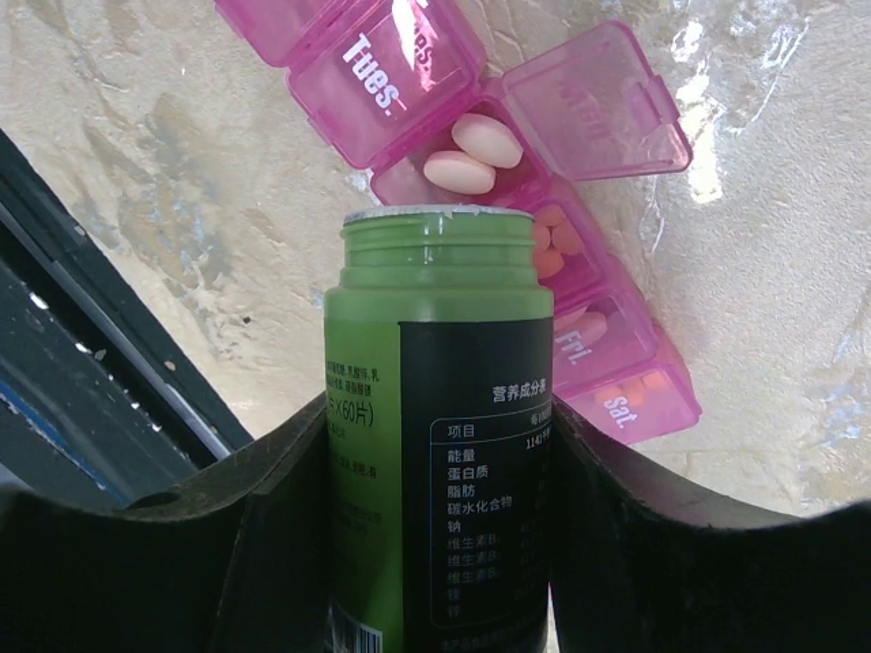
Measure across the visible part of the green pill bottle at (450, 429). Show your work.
Real size ≈ 4.5 cm
Endpoints: (330, 429), (550, 429)
Size in the image = 550 - 330 = 220 px
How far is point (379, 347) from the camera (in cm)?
9.6
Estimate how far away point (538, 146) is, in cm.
11.9
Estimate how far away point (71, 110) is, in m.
0.159
